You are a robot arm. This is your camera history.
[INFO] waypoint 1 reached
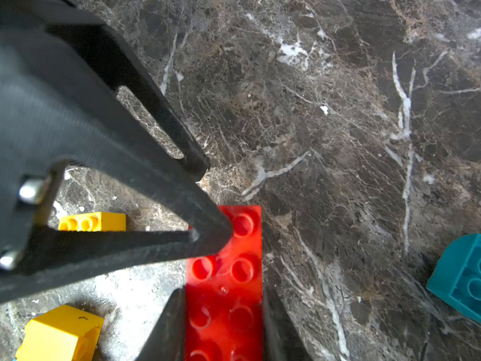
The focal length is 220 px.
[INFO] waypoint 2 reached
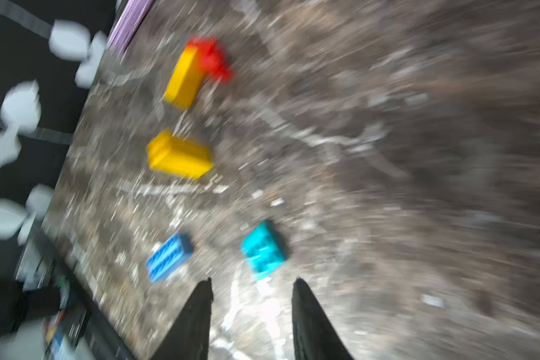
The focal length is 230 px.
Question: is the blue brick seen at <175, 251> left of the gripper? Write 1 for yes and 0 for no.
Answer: 1

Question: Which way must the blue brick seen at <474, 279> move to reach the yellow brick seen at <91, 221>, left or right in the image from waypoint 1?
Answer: left

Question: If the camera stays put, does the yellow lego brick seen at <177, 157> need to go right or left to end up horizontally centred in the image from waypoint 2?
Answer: right

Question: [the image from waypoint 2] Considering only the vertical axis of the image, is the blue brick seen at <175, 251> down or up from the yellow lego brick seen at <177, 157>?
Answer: down

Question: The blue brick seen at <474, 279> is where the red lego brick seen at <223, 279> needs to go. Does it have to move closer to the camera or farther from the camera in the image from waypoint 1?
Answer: farther

